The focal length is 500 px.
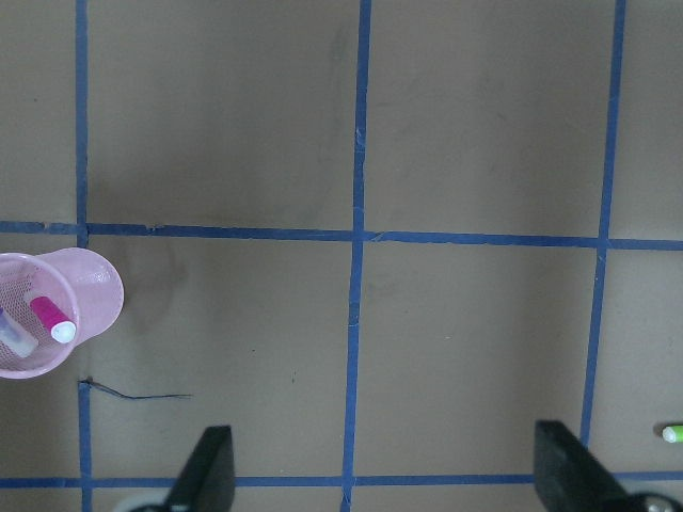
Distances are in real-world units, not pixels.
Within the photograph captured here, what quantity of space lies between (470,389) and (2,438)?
17.43 inches

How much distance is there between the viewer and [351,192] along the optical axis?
456 mm

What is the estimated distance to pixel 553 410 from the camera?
19.45 inches

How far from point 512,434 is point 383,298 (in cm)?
19.2

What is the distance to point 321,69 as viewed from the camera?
1.452ft

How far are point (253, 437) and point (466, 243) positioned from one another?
27.5cm

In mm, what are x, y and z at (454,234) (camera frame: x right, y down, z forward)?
(104, -21, 468)

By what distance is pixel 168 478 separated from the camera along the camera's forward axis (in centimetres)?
47.3

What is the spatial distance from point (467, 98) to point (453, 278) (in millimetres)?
167

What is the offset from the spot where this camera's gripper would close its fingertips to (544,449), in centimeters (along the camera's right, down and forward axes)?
(4.4, -0.4, -2.3)

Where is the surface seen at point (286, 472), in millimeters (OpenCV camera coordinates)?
(-55, 209, 481)

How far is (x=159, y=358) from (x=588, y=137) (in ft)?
1.48

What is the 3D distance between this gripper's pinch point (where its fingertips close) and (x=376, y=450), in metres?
0.35

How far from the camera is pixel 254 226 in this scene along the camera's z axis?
17.85 inches

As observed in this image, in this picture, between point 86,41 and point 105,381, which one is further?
point 105,381

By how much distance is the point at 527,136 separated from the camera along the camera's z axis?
463 millimetres

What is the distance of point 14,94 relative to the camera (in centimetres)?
42.6

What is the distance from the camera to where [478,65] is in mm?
452

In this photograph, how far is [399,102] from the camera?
451 mm

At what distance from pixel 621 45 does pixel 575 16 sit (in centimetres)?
5.2

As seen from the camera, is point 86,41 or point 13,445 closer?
point 86,41

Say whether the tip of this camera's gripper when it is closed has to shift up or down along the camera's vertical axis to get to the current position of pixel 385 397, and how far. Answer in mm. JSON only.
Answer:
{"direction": "down", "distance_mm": 79}

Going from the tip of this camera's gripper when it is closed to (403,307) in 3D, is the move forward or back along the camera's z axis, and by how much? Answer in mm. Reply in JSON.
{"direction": "forward", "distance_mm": 312}

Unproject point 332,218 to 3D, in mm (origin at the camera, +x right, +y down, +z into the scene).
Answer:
(-10, -35, 458)
